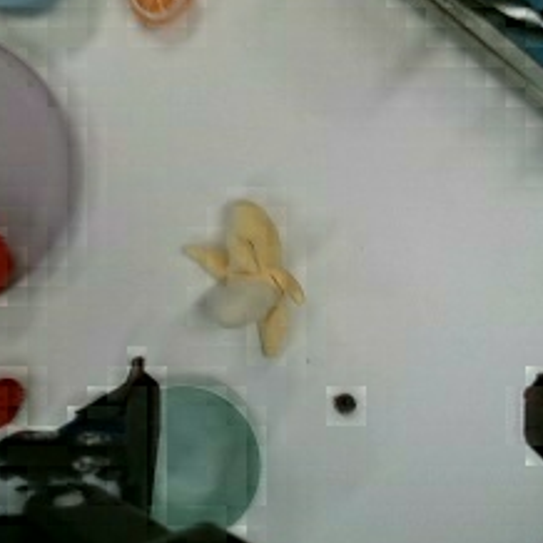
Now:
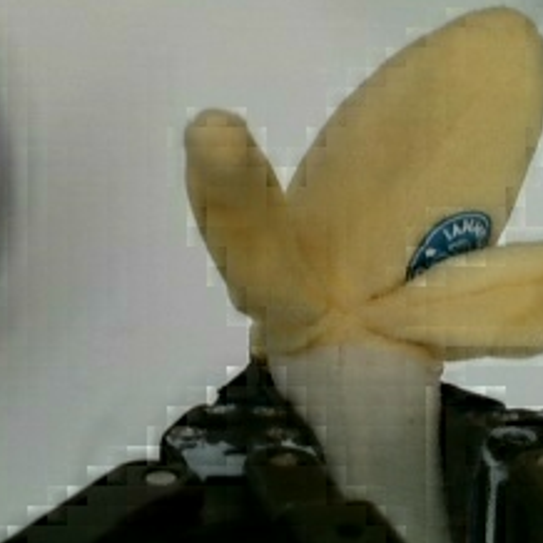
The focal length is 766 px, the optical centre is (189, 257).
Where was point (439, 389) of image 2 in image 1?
on the gripper
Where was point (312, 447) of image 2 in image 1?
on the gripper
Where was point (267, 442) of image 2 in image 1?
on the gripper
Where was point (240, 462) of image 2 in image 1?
on the gripper
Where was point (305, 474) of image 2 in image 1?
on the gripper
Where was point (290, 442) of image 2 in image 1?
on the gripper
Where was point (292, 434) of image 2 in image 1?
on the gripper
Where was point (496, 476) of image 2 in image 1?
on the gripper
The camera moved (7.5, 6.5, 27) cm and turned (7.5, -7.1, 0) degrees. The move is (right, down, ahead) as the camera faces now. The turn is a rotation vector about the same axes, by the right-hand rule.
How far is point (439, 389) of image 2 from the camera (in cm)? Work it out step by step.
Match in image 1: it moves with the camera, so can't triangulate
Estimated depth ≈ 14.9 cm
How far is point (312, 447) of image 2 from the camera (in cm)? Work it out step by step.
Match in image 1: it moves with the camera, so can't triangulate
Estimated depth ≈ 12.3 cm
